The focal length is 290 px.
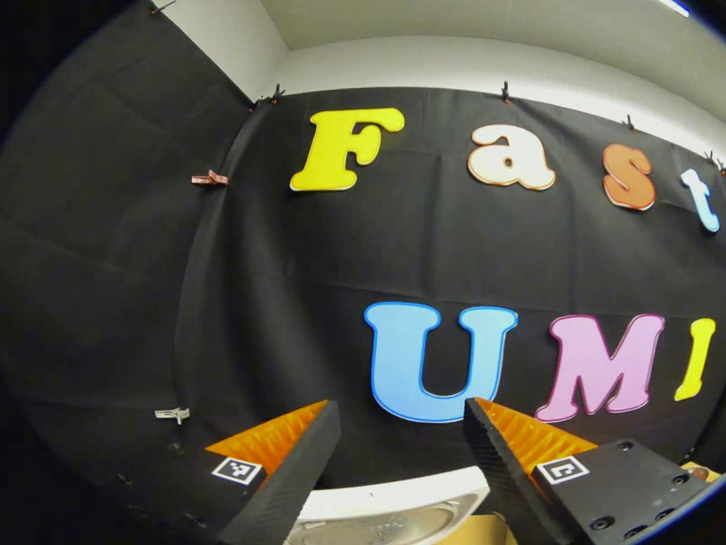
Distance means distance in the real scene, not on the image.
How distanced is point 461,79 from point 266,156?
2.299 feet

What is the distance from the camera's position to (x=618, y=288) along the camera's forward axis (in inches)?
18.70

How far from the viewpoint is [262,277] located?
661 millimetres

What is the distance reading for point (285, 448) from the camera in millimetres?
90

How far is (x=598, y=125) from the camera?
0.571 m

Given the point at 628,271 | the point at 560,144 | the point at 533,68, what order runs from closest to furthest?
the point at 628,271 → the point at 560,144 → the point at 533,68

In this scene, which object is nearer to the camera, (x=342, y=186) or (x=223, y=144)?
(x=342, y=186)

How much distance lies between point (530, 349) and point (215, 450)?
59.6 cm

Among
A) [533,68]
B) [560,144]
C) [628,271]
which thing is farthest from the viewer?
[533,68]

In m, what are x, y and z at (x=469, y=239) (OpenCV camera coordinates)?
(0.230, -0.082, 0.587)

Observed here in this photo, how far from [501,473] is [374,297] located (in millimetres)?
532

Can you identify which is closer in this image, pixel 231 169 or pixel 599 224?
pixel 599 224

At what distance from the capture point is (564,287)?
0.516 m

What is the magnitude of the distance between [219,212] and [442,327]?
674 mm

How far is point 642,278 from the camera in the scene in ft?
1.504

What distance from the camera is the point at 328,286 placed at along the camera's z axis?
2.052 feet

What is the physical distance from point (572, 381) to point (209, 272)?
0.926 m

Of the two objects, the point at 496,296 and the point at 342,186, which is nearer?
the point at 496,296

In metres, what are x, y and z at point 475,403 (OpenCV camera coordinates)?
(0.055, 0.077, 0.125)

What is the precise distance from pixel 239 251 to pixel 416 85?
788 mm

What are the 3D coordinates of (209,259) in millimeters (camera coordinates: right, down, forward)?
(-415, -37, 695)

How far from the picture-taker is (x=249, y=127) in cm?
79.7

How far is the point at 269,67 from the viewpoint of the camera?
3.019ft
